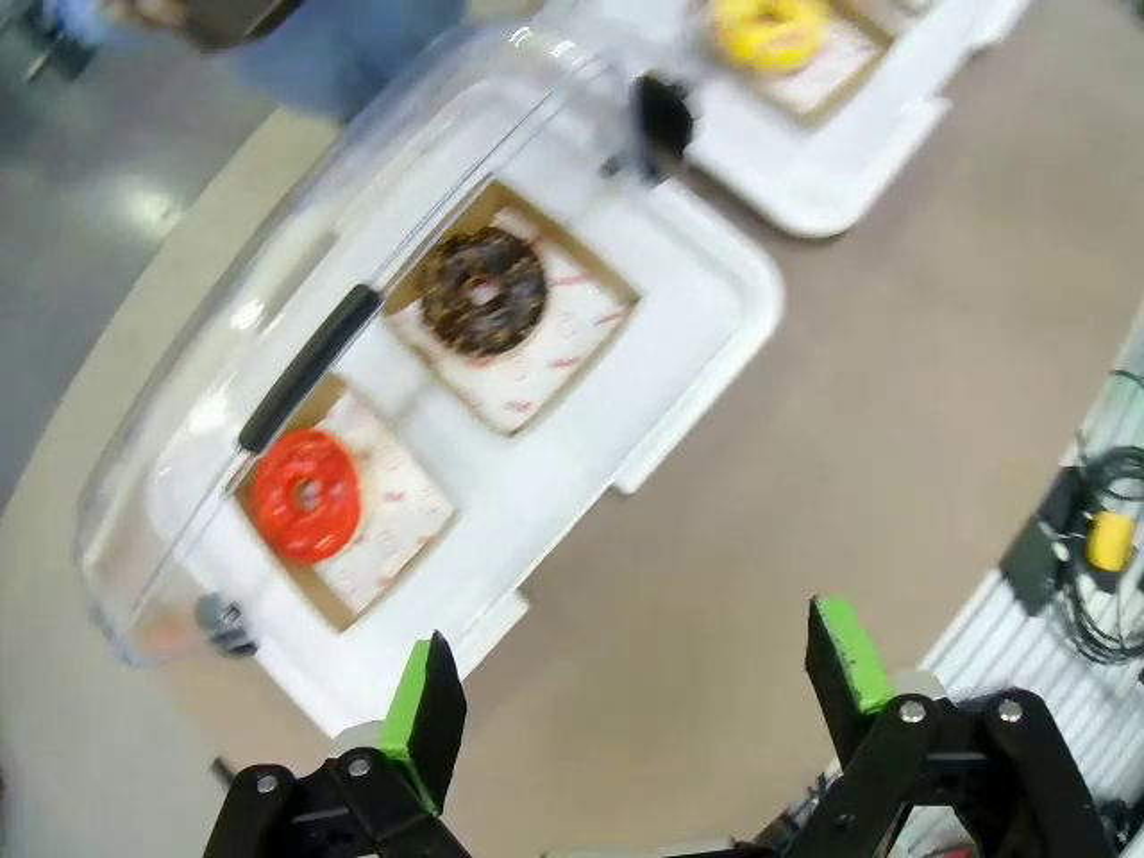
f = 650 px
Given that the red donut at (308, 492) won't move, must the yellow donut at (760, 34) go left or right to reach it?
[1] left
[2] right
[1]
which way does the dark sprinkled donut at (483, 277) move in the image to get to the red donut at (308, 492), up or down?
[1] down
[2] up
[1]
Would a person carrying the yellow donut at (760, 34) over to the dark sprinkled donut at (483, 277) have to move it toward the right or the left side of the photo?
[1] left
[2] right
[1]
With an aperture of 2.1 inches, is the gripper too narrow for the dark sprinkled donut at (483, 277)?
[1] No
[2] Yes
[2]
